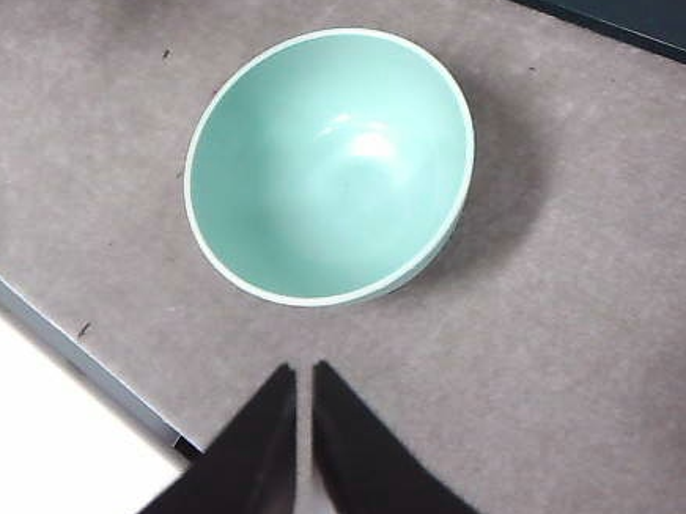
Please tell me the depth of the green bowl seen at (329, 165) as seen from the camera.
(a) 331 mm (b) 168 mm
(a) 331 mm

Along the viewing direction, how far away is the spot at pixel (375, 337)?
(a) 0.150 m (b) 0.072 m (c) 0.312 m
(c) 0.312 m

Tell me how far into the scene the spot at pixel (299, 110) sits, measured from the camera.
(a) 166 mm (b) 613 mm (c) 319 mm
(c) 319 mm

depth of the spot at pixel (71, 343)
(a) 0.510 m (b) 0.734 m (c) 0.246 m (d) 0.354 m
(d) 0.354 m

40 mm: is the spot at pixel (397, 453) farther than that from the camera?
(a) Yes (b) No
(a) Yes

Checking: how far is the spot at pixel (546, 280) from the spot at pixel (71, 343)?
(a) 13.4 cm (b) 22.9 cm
(b) 22.9 cm

